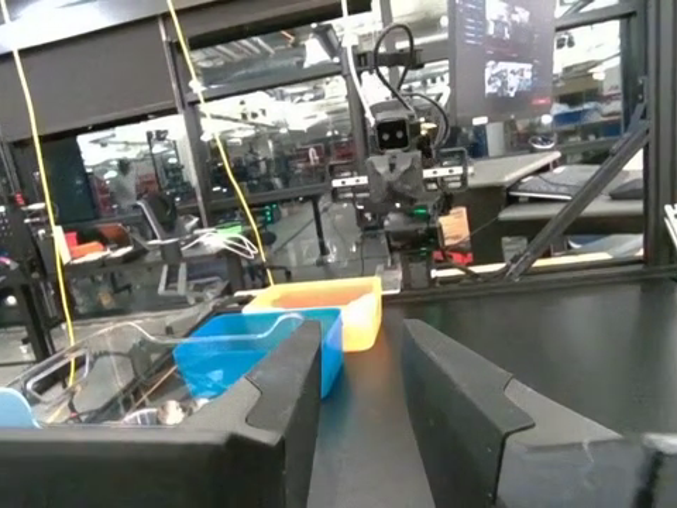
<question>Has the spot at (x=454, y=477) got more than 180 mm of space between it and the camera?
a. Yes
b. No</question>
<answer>b</answer>
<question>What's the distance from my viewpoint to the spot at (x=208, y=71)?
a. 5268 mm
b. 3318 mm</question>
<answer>b</answer>
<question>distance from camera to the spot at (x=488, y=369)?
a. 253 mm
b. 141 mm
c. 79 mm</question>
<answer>c</answer>
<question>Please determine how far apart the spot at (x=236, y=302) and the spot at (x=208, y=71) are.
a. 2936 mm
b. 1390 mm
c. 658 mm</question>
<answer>a</answer>
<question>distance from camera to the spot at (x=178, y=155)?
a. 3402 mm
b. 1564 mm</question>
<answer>a</answer>
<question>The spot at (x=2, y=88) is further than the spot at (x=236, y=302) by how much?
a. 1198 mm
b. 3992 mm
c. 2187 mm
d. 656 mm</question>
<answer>c</answer>
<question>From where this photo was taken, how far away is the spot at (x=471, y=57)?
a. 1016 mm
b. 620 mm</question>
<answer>a</answer>
